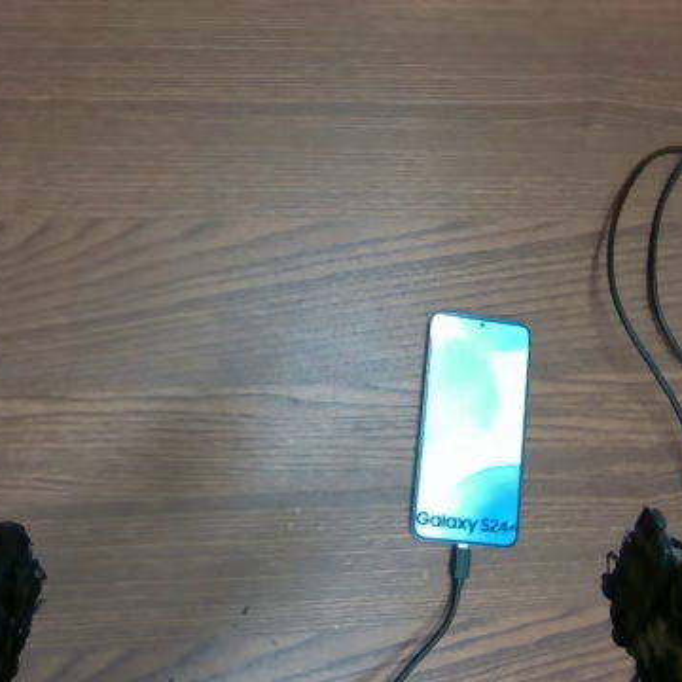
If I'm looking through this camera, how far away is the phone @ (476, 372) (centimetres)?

44.0 cm.

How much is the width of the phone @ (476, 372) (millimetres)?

Maybe 75 mm.

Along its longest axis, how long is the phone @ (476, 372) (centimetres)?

I'd guess 15.9 cm.

